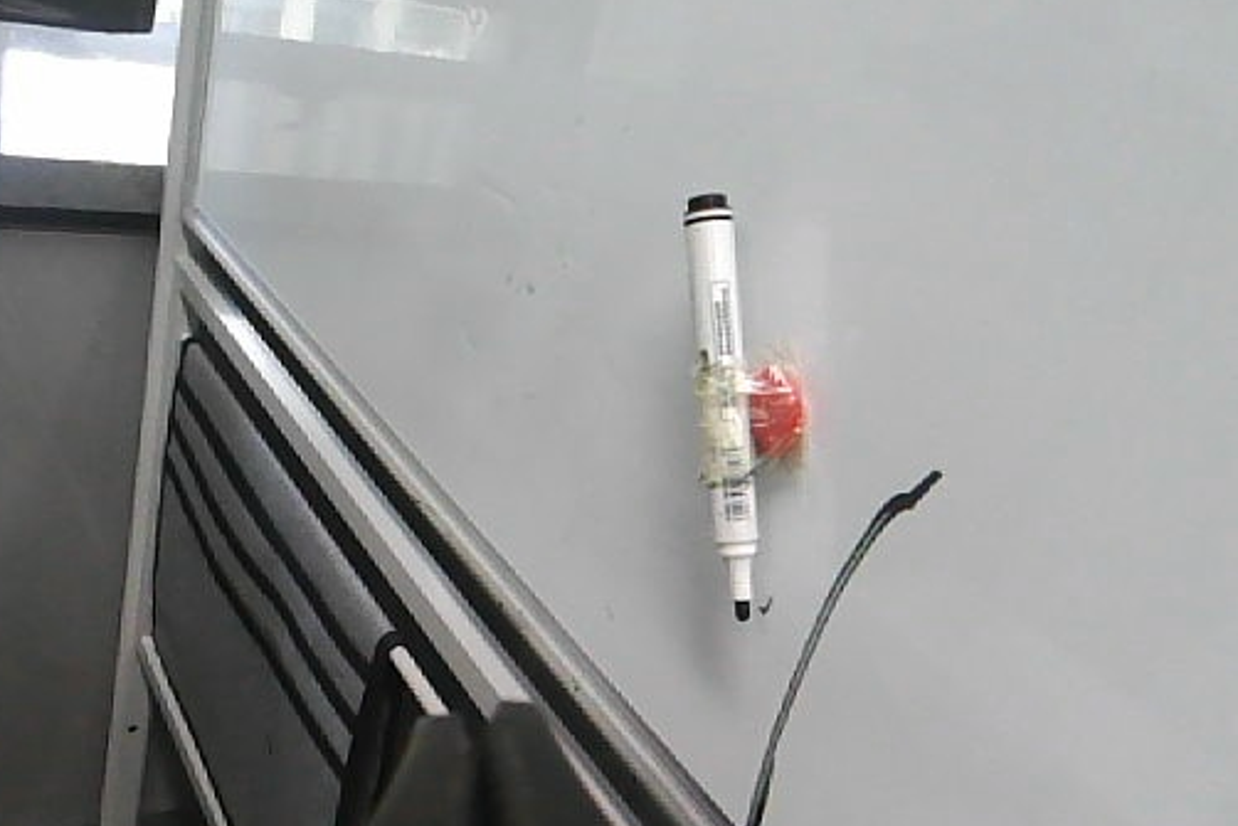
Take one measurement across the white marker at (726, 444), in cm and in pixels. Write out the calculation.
Real size: about 13.9 cm
Opposite edges: (707, 195), (740, 620)
Size in pixels = sqrt((740 - 707)^2 + (620 - 195)^2) = 426 px
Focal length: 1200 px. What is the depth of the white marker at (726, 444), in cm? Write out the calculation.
Distance = focal length * real size / size in pixels = 1200 * 13.9 / 426 = 39.2 cm
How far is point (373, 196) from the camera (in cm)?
65.9
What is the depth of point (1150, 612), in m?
0.294
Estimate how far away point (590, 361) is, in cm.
48.6
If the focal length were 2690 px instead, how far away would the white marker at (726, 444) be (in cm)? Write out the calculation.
Distance = focal length * real size / size in pixels = 2690 * 13.9 / 426 = 87.8 cm
